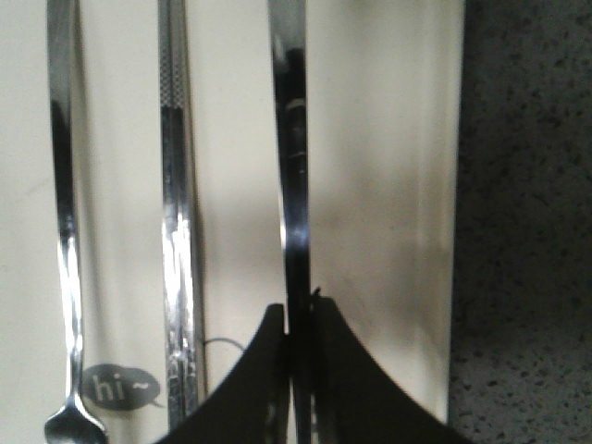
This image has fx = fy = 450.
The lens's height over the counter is 14.3 cm.
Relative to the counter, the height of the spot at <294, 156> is 3.8 cm.
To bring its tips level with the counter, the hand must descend 3.5 cm.
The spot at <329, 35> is 0.0 cm above the counter.
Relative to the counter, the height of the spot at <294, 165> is 3.7 cm.
